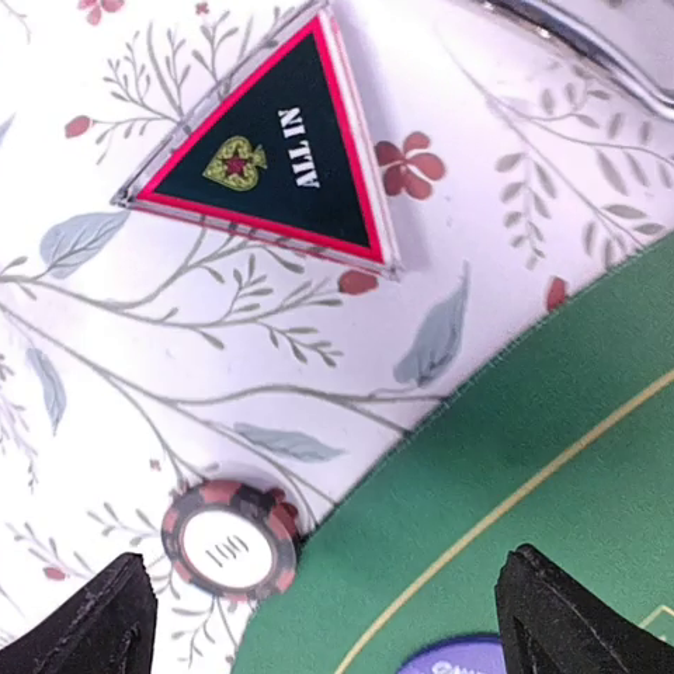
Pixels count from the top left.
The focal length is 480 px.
According to the wrist camera, the purple disc sits relative to the claw's center line at 64 mm down.
Measured at the fingertips, my distance to the black-and-red striped chip is 37 mm.
Along the gripper's pointing direction, the purple disc lies ahead of the fingertips by 9 mm.
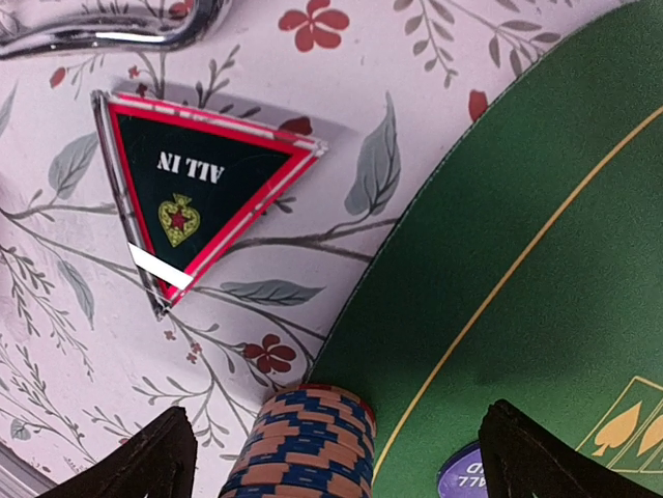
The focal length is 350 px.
According to the wrist camera, the dark triangular marker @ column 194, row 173 sits relative to the claw's center line at 68 mm up.
Measured at the fingertips, my distance to the purple disc is 69 mm.
Along the gripper's pointing direction, the dark triangular marker lies ahead of the fingertips by 24 mm.
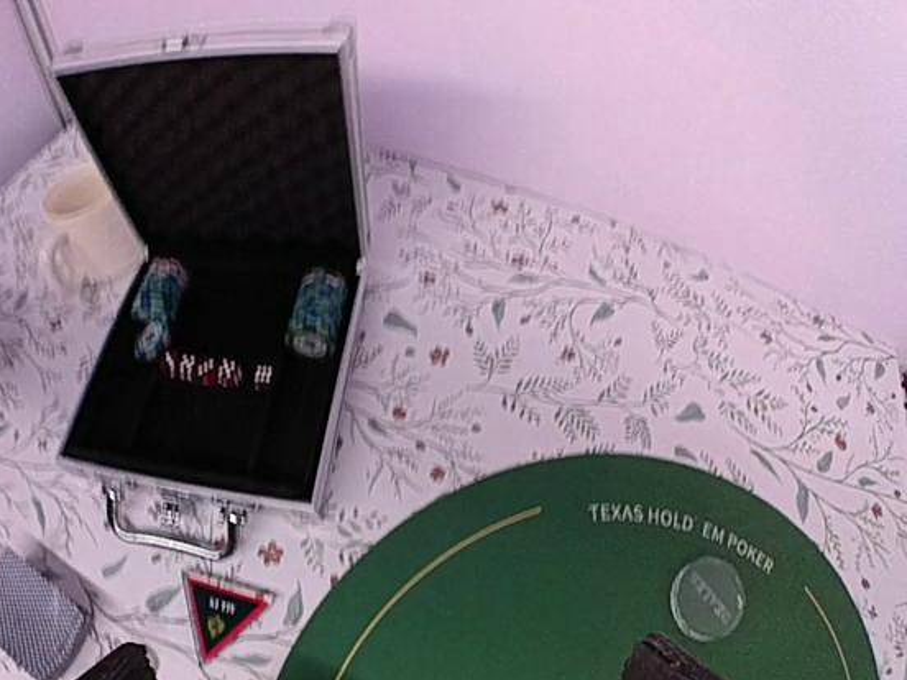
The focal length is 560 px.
According to the wrist camera, the case sits relative to the claw's center line at 98 mm up.
Along the gripper's pointing direction, the case lies ahead of the fingertips by 325 mm.
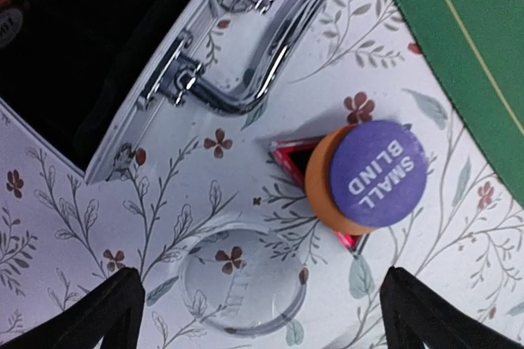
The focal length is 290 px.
According to the wrist camera, the orange disc @ column 317, row 189 sits relative to the claw's center line at 17 mm up.
Along the gripper's pointing direction, the chrome handle @ column 292, row 20 lies ahead of the fingertips by 72 mm.
